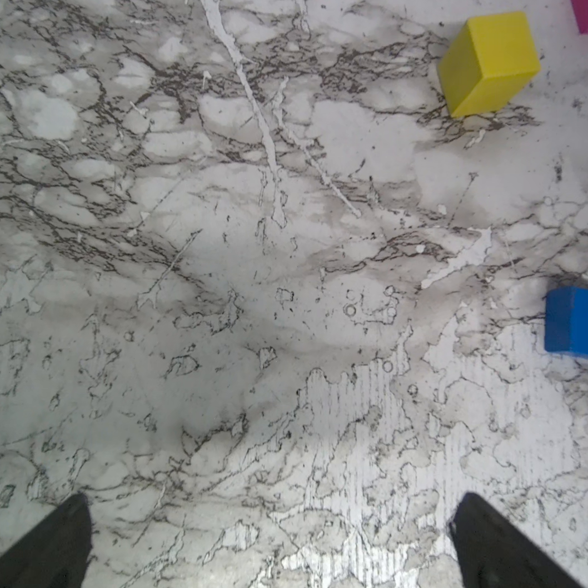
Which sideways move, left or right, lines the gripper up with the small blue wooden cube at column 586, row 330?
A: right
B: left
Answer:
A: right
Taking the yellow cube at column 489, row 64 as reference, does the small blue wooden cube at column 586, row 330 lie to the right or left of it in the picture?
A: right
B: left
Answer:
A: right
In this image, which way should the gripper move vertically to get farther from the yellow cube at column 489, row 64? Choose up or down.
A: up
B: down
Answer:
B: down
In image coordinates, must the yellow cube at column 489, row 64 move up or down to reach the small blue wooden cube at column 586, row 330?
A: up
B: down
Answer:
B: down
